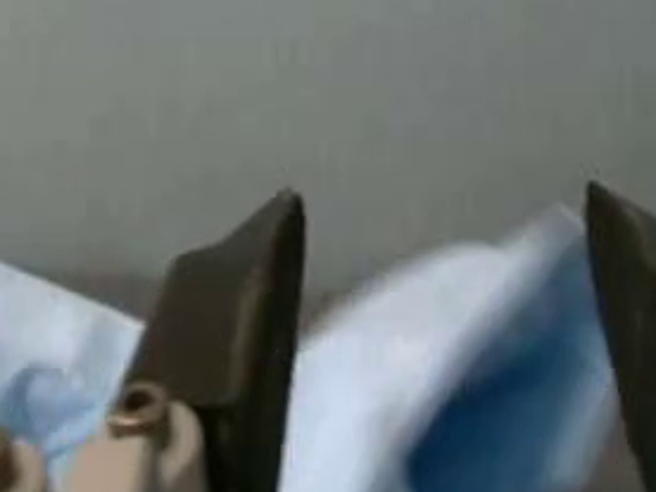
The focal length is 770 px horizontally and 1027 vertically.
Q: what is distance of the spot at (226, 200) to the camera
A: That's 50.3 cm.
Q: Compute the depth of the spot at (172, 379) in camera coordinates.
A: That's 9.9 cm.
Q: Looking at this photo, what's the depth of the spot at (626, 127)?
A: About 39.2 cm from the camera.
